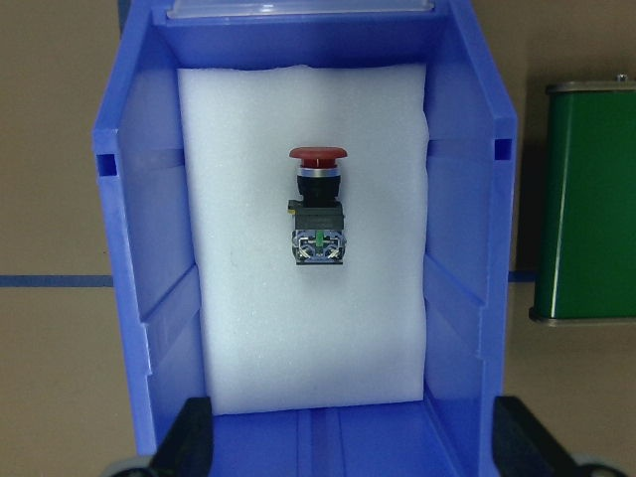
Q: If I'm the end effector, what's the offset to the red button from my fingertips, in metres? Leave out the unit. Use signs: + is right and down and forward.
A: (-0.017, -0.094, 0.146)
